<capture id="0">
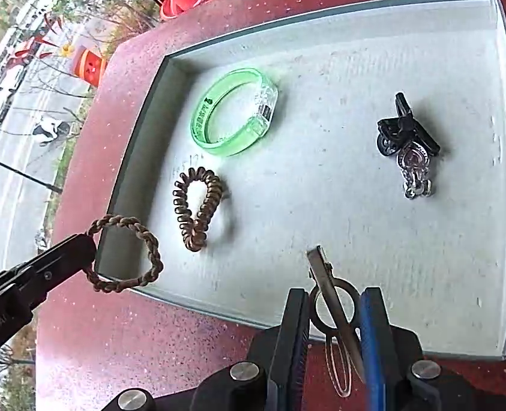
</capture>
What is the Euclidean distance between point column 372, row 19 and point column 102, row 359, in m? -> 0.362m
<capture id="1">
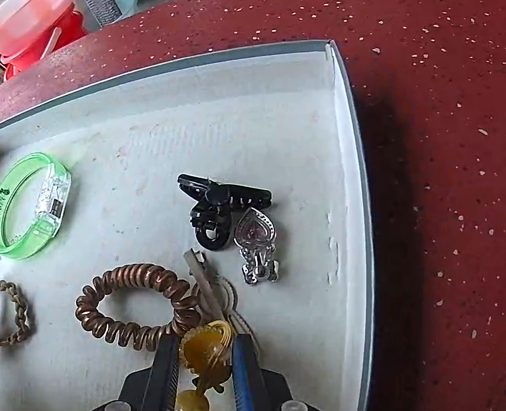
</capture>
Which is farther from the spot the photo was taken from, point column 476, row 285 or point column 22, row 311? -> point column 22, row 311
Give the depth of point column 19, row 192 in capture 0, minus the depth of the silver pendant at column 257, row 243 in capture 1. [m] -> 2.214m
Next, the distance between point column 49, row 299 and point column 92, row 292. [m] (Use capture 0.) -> 0.108m
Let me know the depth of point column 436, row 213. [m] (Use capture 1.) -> 0.142m
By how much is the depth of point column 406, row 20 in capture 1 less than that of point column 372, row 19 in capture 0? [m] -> 0.030m
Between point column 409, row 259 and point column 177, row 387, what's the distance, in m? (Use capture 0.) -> 0.187m
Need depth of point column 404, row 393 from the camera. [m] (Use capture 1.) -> 0.114m
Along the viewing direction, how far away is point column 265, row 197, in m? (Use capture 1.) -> 0.151m
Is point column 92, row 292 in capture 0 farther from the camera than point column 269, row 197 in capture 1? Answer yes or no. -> yes
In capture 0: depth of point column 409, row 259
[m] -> 0.181m
